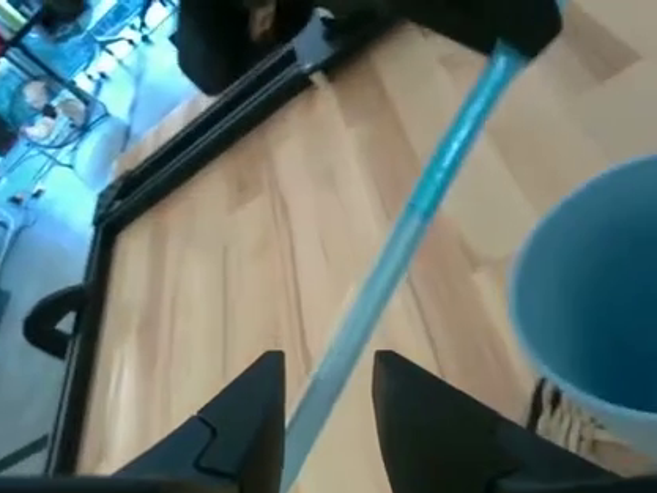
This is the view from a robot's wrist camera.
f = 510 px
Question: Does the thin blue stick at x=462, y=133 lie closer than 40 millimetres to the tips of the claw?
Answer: no

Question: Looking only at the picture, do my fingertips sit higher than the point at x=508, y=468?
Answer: yes

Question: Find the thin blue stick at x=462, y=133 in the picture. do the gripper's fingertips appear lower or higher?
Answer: lower

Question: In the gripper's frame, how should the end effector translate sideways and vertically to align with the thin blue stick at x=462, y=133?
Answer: right by 36 millimetres, up by 48 millimetres

